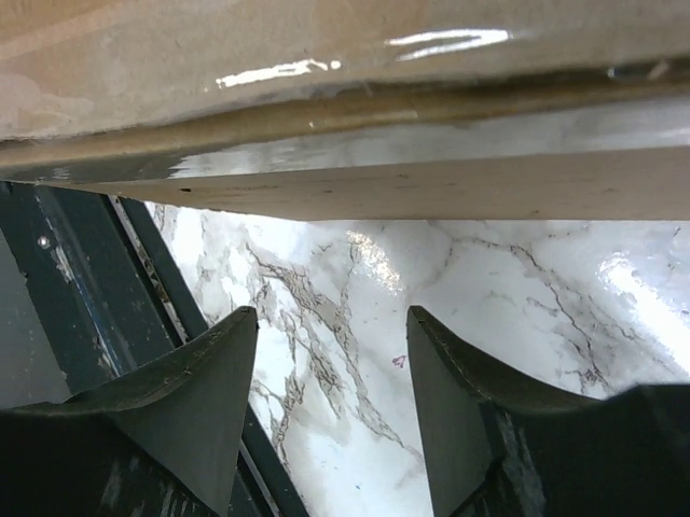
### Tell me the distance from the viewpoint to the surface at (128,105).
about 68 millimeters

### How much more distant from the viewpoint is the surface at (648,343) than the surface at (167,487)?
about 117 millimeters

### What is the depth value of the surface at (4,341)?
about 401 millimeters

